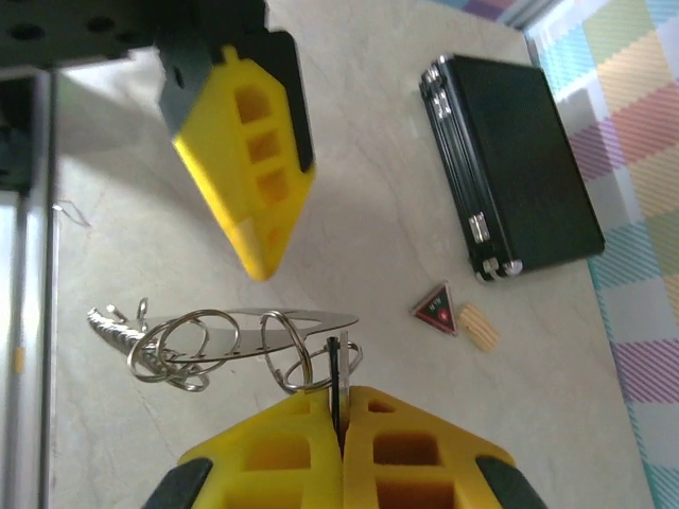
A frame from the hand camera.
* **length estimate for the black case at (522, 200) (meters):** 0.290
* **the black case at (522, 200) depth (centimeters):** 51.9
